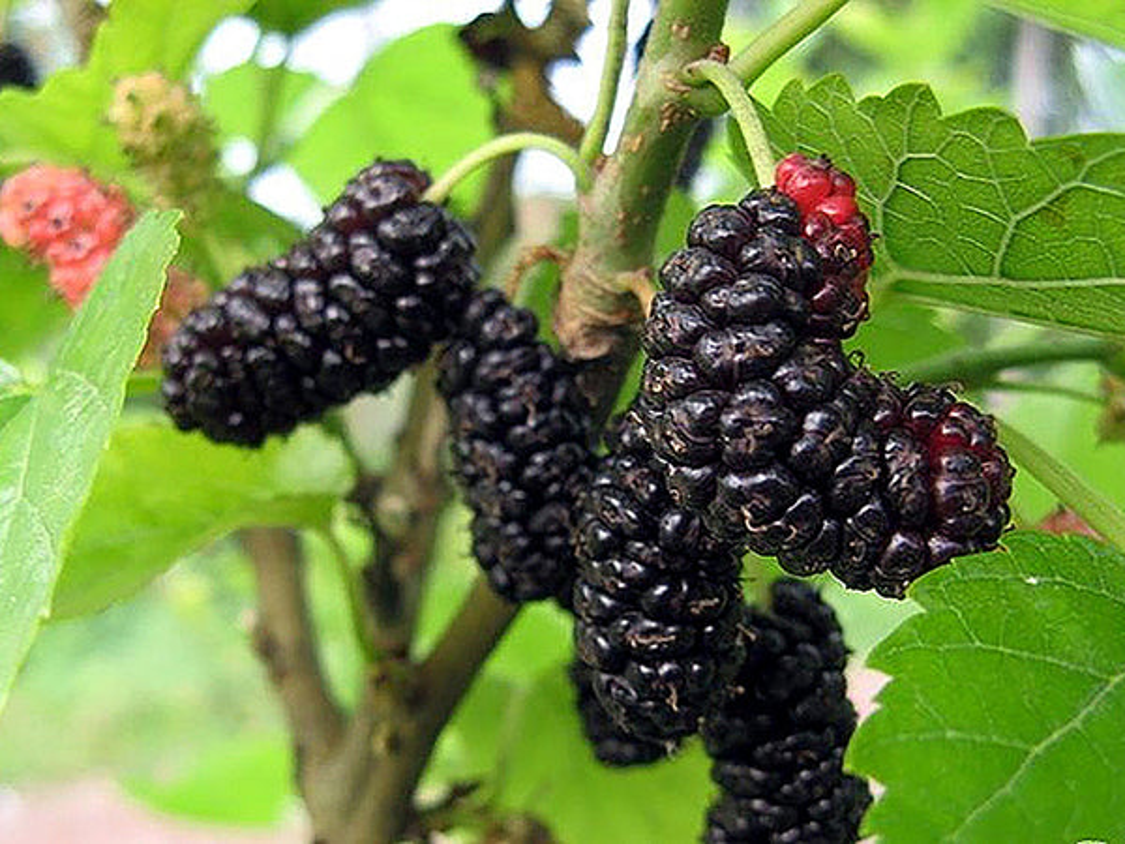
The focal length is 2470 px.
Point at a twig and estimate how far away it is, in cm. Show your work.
Pixel: (405, 522)
Edge pixels: (387, 653), (432, 364)
Apparent span = √((432 − 387)² + (653 − 364)²) = 292 px
Actual span ≈ 3.2 cm
Distance = focal length × actual span ÷ apparent span = 2470 × 3.2 ÷ 292 = 27.1 cm
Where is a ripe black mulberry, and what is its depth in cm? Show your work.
Pixel: (807, 411)
Edge pixels: (675, 254), (934, 565)
Apparent span = √((934 − 675)² + (565 − 254)²) = 405 px
Actual span ≈ 3.0 cm
Distance = focal length × actual span ÷ apparent span = 2470 × 3.0 ÷ 405 = 18.3 cm
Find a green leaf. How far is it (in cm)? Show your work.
Pixel: (188, 503)
Edge pixels: (64, 563), (338, 447)
Apparent span = √((338 − 64)² + (563 − 447)²) = 298 px
Actual span ≈ 2.9 cm
Distance = focal length × actual span ÷ apparent span = 2470 × 2.9 ÷ 298 = 24.0 cm
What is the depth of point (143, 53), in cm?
24.7
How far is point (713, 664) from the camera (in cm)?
19.7
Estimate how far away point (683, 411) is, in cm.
18.1
